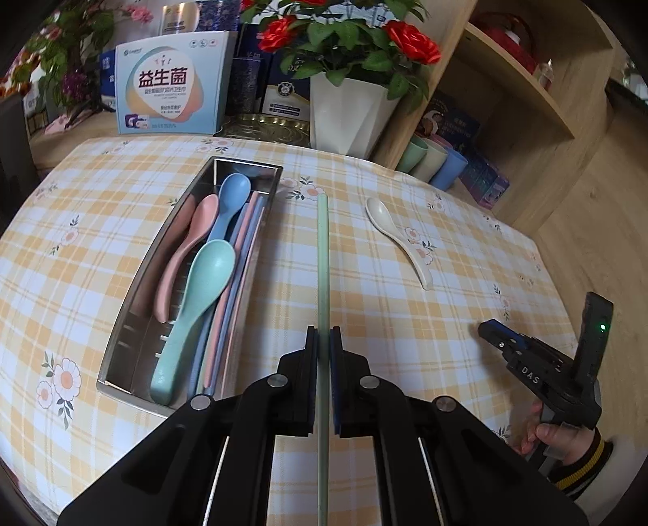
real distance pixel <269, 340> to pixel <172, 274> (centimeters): 10
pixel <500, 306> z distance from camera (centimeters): 32
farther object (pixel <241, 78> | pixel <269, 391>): pixel <241, 78>
